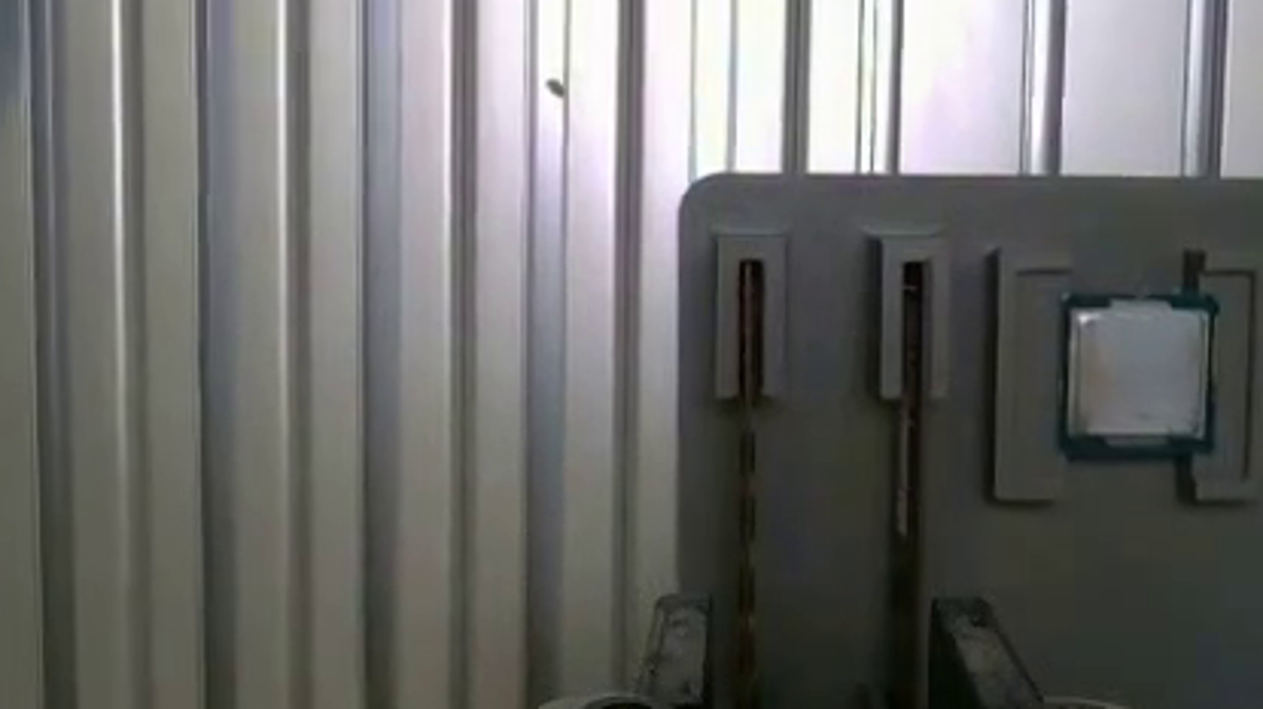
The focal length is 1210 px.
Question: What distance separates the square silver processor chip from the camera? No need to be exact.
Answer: 27 centimeters.

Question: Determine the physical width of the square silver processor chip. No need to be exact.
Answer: 3 centimeters.

